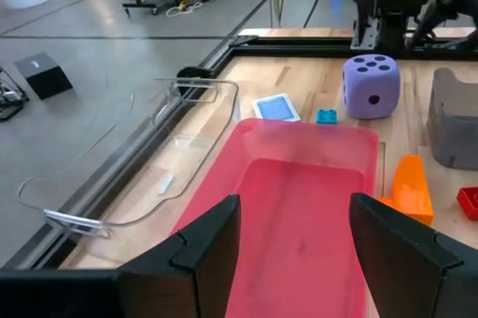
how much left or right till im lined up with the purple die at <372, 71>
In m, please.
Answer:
0.142 m to the right
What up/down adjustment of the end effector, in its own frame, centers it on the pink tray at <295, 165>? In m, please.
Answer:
0.110 m down
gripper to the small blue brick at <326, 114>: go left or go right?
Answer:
right
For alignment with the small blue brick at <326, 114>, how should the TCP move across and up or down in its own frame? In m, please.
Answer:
0.079 m to the right / 0.051 m down
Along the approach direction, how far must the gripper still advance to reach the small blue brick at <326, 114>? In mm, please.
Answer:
380 mm
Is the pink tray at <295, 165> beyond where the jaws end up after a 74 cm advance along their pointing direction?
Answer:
no
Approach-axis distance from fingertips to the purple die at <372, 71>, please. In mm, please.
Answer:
370 mm
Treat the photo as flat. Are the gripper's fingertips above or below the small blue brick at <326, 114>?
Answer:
below
